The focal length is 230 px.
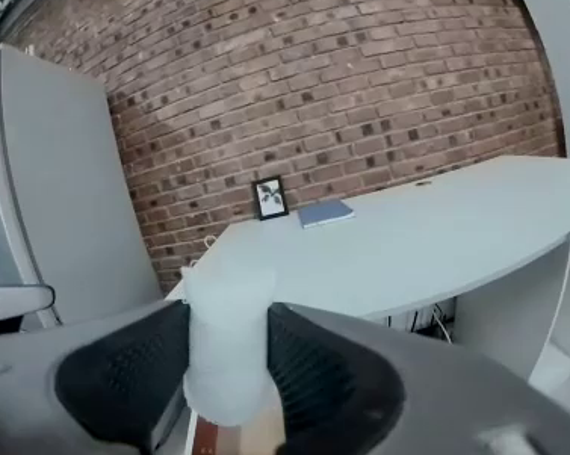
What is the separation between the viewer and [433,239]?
409mm

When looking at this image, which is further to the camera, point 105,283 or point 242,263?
point 105,283

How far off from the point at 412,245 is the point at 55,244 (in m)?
0.829

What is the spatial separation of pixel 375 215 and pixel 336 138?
0.349 meters

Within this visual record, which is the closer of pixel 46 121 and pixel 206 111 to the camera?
pixel 46 121

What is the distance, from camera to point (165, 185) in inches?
33.32

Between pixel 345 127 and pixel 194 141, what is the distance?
0.577 m

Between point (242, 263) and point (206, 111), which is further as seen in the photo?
point (206, 111)

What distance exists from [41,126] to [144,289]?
699mm

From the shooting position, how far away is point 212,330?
10.6cm

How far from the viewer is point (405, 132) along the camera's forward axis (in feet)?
2.610

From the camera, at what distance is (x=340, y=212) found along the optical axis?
67.4 centimetres

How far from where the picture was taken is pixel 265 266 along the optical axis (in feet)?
1.535

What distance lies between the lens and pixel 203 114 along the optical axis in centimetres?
76.4

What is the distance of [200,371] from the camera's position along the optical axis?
107 mm

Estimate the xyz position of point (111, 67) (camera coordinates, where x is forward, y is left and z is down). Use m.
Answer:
(0.673, 0.753, -0.715)

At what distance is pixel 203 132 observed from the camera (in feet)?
2.577

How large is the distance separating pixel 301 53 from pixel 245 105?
28.7 centimetres

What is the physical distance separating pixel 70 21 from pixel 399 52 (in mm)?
1616

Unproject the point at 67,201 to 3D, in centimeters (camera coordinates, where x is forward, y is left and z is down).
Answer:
(47.1, 62.2, -5.5)

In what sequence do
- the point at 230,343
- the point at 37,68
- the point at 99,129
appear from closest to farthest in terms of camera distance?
the point at 230,343 → the point at 37,68 → the point at 99,129

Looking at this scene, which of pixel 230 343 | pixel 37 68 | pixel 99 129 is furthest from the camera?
pixel 99 129

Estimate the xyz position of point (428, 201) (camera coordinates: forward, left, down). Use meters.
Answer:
(0.603, -0.396, -0.060)
